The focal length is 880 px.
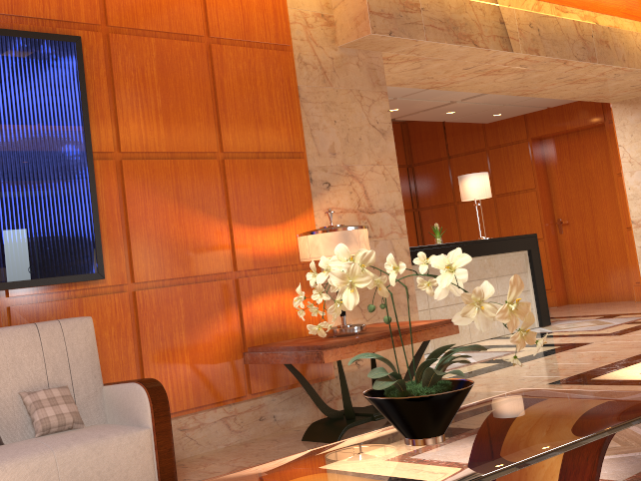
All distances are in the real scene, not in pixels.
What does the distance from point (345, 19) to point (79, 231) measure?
9.49 feet

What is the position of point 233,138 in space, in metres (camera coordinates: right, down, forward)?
(-0.59, -0.69, 5.95)

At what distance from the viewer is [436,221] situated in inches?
617

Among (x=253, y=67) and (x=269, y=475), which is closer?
(x=269, y=475)

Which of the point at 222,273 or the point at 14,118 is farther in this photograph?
the point at 222,273

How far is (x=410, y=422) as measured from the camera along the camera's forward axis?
2.63 meters

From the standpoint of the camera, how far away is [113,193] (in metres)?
5.25

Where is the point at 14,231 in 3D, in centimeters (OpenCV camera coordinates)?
(-166, -5, 473)

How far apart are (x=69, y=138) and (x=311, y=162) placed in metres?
2.03

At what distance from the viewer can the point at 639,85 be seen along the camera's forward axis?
10.7m

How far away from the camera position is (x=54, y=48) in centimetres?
501

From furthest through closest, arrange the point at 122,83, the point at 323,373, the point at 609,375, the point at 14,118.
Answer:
the point at 609,375, the point at 323,373, the point at 122,83, the point at 14,118

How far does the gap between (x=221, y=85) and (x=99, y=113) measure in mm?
997

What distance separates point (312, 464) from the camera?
2.58 m

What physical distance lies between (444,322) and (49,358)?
8.56 feet

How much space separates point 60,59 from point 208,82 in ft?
3.69

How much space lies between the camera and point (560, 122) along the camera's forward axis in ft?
45.4

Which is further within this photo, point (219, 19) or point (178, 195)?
point (219, 19)

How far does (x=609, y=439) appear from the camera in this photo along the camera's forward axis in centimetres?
282

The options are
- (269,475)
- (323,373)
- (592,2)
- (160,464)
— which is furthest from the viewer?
(592,2)

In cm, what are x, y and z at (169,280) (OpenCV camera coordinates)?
(-94, 25, 549)

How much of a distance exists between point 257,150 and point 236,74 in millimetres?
545

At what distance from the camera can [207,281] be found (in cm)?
570
